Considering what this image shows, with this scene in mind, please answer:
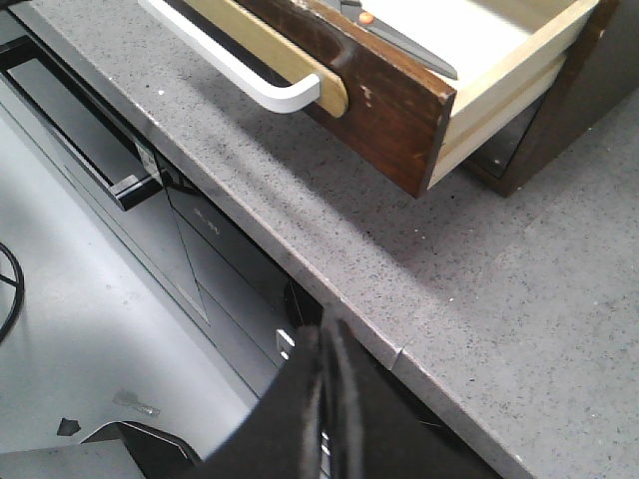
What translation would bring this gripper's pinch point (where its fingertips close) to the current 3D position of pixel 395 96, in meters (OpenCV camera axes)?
(0.036, -0.096, 0.124)

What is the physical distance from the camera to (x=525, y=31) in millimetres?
369

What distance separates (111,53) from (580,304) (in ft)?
1.607

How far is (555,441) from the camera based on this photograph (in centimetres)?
31.2

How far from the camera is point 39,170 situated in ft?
5.122

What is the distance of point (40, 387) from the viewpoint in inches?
46.75

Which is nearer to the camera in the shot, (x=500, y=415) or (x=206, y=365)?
(x=500, y=415)

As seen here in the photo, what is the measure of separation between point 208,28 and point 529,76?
214 millimetres

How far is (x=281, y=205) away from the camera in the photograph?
408mm

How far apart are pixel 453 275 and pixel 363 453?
1.073 feet

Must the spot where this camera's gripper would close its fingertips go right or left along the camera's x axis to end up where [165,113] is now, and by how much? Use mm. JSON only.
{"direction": "left", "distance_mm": 145}

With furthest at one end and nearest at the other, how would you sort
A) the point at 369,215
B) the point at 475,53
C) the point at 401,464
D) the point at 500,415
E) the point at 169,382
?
the point at 169,382, the point at 369,215, the point at 475,53, the point at 500,415, the point at 401,464

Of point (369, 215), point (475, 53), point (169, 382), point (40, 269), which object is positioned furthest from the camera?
point (40, 269)

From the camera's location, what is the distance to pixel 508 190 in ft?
1.358

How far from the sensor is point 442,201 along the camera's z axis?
0.418 meters

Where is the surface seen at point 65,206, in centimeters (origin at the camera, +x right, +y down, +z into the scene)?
(-75.3, -6.5, 148.7)

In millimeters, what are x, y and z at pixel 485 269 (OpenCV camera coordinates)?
(131, 33, 382)

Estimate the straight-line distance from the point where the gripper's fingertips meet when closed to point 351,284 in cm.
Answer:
25.4

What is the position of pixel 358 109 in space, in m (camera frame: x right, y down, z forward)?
(0.023, -0.065, 0.272)

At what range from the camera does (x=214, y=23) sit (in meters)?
0.334

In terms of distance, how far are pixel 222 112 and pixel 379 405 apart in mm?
425

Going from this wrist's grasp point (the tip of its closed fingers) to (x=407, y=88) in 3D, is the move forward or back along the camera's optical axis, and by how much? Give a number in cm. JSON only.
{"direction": "forward", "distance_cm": 11.5}

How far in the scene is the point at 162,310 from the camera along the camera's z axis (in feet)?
4.288

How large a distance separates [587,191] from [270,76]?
29.6 cm

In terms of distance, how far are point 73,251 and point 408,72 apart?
1388 mm

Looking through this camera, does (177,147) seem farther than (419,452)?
Yes

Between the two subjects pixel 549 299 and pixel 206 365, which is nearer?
pixel 549 299
